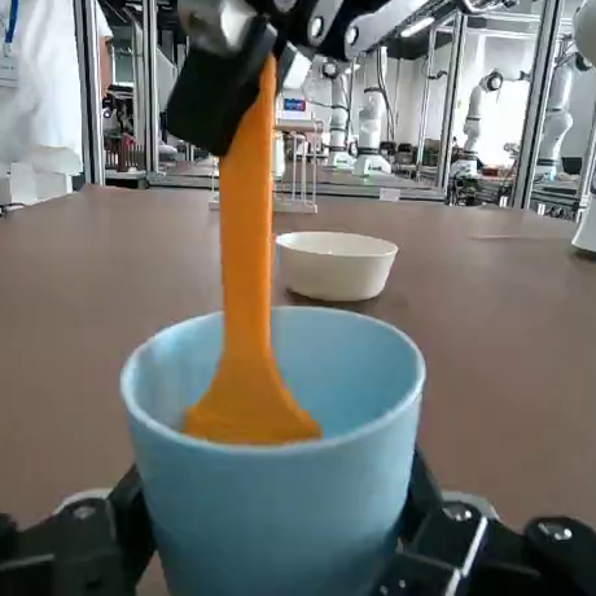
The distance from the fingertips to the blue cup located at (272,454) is 71 millimeters.
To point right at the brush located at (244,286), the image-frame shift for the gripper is up.
